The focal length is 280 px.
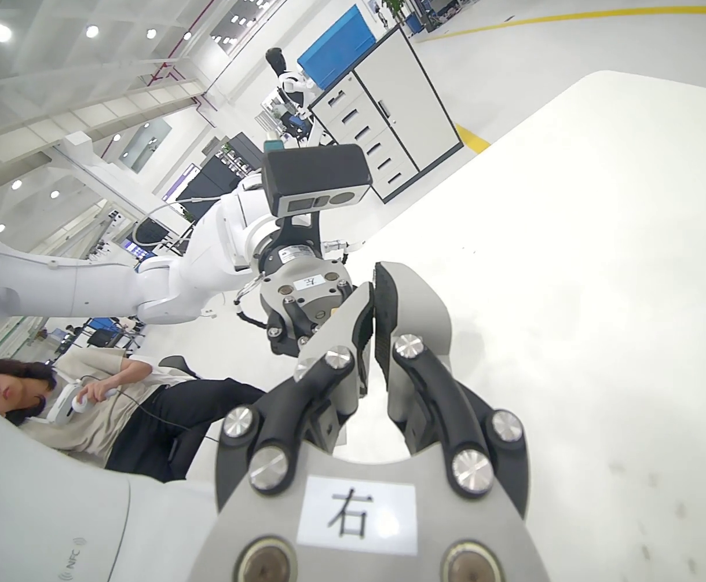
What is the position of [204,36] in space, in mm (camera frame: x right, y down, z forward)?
(-3016, -5144, 5025)

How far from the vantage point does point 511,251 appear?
0.34m

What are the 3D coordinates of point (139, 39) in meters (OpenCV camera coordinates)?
(-3.667, -4.290, 4.144)

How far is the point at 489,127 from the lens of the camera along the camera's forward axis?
1.91 metres

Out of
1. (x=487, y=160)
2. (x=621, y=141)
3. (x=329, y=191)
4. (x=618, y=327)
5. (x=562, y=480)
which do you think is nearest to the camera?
(x=329, y=191)

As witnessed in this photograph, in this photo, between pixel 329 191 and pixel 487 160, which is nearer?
pixel 329 191

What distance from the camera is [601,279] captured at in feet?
0.81

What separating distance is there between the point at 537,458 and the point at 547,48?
10.263 feet

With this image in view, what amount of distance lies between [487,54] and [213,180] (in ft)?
13.80

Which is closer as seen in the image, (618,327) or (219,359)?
(618,327)

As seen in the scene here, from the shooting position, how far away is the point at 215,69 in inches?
212.51

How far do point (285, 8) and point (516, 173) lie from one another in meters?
7.04

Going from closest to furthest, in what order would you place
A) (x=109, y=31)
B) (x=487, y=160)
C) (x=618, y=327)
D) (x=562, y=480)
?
(x=562, y=480) < (x=618, y=327) < (x=487, y=160) < (x=109, y=31)

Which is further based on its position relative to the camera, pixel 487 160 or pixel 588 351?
pixel 487 160

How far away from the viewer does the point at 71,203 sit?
4.62 m

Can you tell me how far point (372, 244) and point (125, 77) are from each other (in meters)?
6.88

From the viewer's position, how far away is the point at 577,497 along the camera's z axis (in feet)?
0.60

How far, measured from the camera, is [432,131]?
1.90 metres

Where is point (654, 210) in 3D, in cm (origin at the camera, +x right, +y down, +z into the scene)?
(29.8, -7.9, 23.9)

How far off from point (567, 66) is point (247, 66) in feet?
19.86

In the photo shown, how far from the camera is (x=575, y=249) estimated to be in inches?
11.02

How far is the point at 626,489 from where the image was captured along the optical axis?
0.541ft

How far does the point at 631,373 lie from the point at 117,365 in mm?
1538
